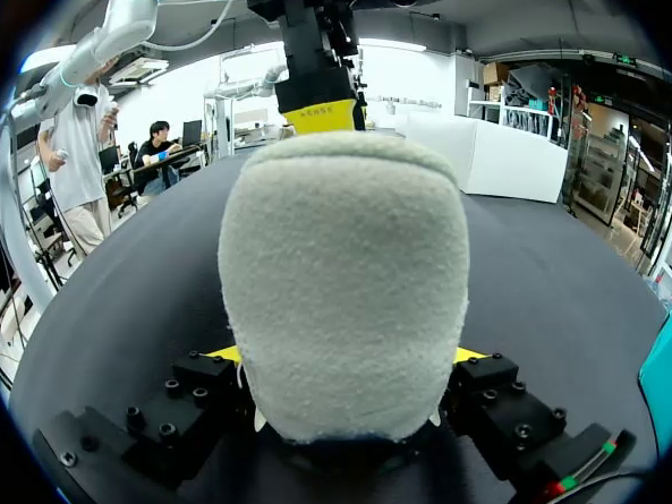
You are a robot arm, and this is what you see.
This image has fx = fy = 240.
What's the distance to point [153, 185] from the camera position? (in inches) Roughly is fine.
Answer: 73 inches.
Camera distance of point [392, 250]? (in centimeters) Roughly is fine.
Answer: 5 centimeters.
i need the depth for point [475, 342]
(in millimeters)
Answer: 130 millimeters.
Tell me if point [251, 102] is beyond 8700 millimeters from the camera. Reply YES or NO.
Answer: NO.
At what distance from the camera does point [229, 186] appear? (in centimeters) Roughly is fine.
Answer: 44 centimeters.
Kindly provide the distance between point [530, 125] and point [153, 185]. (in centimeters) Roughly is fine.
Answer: 466 centimeters.
